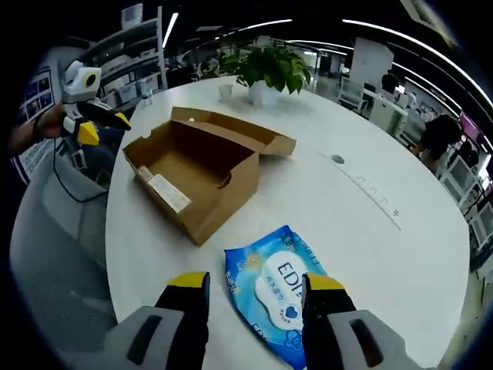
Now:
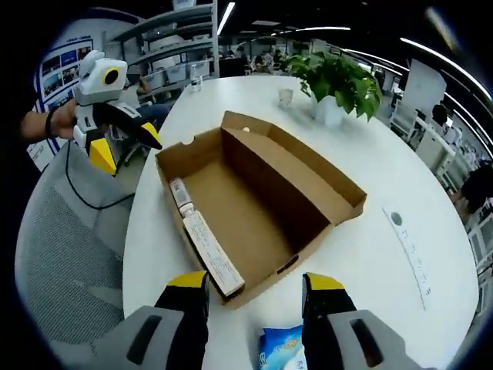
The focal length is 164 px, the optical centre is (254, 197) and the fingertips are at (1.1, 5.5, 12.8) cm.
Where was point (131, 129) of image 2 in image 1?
[106, 119]
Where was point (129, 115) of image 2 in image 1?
[104, 108]
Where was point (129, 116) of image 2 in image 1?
[104, 109]
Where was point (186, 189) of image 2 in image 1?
[150, 170]
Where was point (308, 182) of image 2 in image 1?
[243, 140]
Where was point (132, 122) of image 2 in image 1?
[107, 113]
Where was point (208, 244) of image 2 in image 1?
[167, 189]
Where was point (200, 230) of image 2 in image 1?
[161, 182]
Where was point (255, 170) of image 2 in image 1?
[200, 146]
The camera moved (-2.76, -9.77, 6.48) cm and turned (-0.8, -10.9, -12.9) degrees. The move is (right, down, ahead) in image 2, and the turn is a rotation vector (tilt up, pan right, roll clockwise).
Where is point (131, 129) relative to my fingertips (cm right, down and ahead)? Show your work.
Same point in image 1: (106, 119)
Lens distortion: too large to triangulate
Depth by eye ≈ 17.1 cm
Right of the camera ≈ -17.7 cm
Down from the camera ≈ -9.8 cm
From the fingertips = (right, down, depth) − fingertips = (-17.7, -9.8, 17.1) − (1.1, 5.5, 12.8) = (-18.8, -15.3, 4.3) cm
Between the fingers? no
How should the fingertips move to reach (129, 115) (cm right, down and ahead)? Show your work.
Same point in image 1: (104, 108)
Lens distortion: too large to triangulate
Depth by eye ≈ 16.1 cm
Right of the camera ≈ -18.1 cm
Down from the camera ≈ -12.0 cm
From the fingertips = (right, down, depth) − fingertips = (-18.1, -12.0, 16.1) − (1.1, 5.5, 12.8) = (-19.2, -17.5, 3.3) cm
Between the fingers? no
